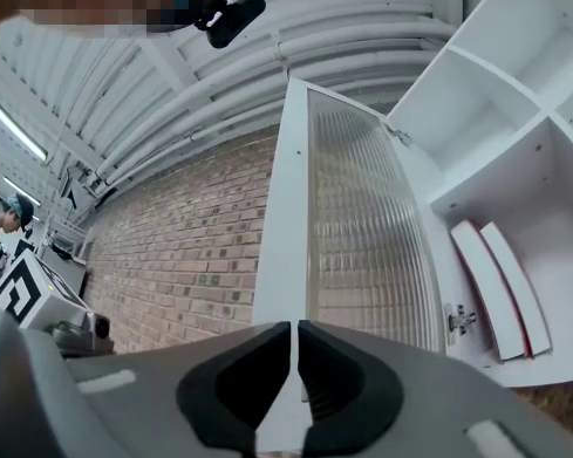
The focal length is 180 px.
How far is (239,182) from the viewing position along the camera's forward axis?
940 millimetres

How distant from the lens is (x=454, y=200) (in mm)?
261

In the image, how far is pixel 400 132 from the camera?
0.392m

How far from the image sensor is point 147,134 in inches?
46.90

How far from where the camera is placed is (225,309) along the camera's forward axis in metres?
0.612

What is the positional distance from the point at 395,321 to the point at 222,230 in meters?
0.779

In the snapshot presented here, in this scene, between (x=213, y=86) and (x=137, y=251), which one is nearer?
(x=213, y=86)

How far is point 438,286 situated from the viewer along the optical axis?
21.4 cm

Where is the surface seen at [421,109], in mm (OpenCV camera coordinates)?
(379, -342, 371)

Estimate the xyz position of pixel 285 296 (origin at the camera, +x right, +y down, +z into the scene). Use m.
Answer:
(-0.001, 0.061, 0.152)

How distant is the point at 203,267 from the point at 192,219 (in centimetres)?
33.5

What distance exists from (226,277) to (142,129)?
141.9 centimetres

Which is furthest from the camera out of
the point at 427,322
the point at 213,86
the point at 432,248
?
the point at 213,86

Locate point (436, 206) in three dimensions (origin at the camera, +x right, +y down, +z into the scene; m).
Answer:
(0.296, -0.045, 0.285)

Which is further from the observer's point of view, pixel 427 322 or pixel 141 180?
pixel 141 180

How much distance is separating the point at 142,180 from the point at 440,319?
249.2 cm

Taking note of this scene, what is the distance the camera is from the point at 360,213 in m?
0.220

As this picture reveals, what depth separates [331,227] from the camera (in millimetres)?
200

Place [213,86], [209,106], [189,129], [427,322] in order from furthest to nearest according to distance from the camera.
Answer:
[189,129], [209,106], [213,86], [427,322]

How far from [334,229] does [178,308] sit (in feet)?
2.655

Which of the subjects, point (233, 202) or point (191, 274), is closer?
point (191, 274)

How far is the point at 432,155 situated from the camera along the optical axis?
470 mm

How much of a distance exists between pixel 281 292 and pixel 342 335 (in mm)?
79
